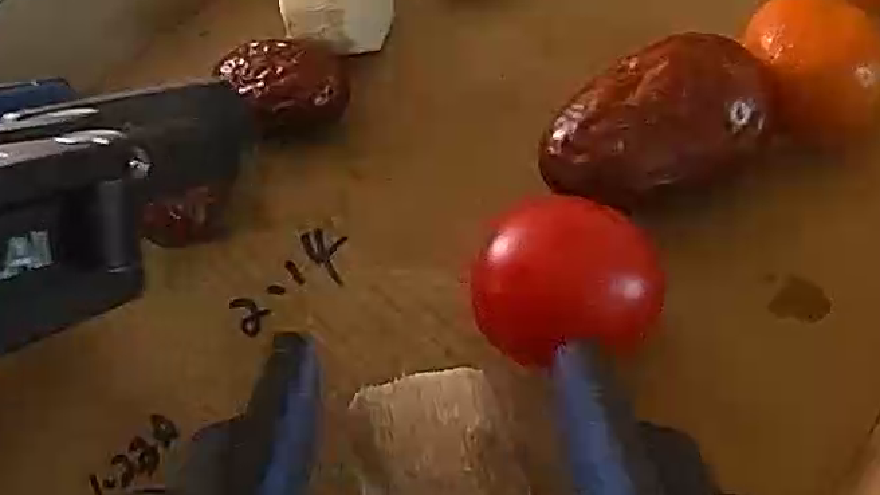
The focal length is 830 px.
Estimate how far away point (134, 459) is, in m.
0.141
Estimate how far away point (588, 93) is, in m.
0.151
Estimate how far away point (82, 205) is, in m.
0.079
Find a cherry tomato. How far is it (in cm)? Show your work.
Location: (566, 268)
Endpoints: (471, 294), (658, 259)
Apparent size = √((658 − 471)² + (294 − 259)²) = 190 px
Physical size ≈ 3.0 cm
Depth = focal length × physical size ÷ apparent size = 830 × 3.0 ÷ 190 = 13.1 cm
